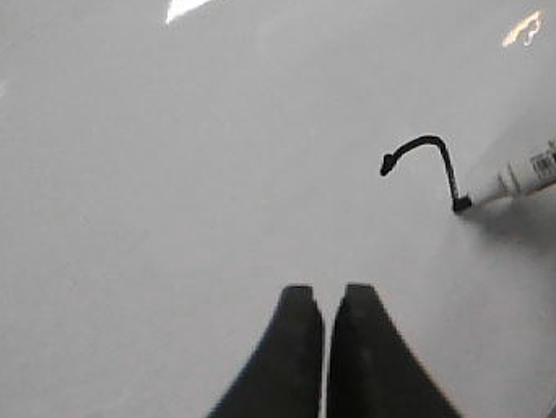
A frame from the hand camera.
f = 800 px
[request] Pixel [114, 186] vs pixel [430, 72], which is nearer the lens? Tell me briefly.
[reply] For pixel [114, 186] versus pixel [430, 72], closer to the camera is pixel [114, 186].
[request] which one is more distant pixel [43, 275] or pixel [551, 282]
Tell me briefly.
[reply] Comparing pixel [43, 275] with pixel [551, 282], the object at greater depth is pixel [551, 282].
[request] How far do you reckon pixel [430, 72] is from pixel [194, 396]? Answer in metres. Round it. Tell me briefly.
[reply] The real-world distance between pixel [430, 72] and pixel [194, 396] is approximately 0.14 m.
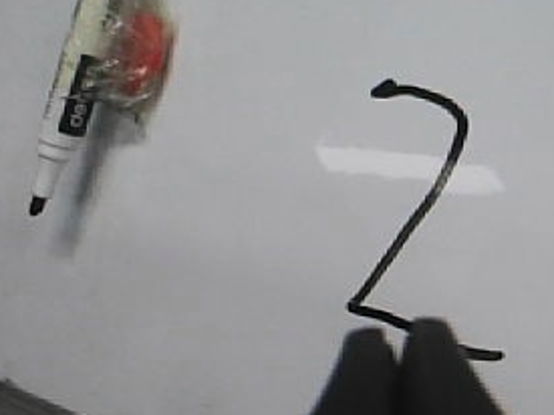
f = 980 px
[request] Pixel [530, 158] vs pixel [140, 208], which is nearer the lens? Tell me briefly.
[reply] For pixel [530, 158] versus pixel [140, 208], closer to the camera is pixel [530, 158].
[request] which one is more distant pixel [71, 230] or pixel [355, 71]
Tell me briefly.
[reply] Comparing pixel [71, 230] with pixel [355, 71], the object at greater depth is pixel [71, 230].
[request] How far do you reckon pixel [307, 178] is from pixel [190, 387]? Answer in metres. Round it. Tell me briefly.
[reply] The real-world distance between pixel [307, 178] and pixel [190, 387] is approximately 0.08 m.
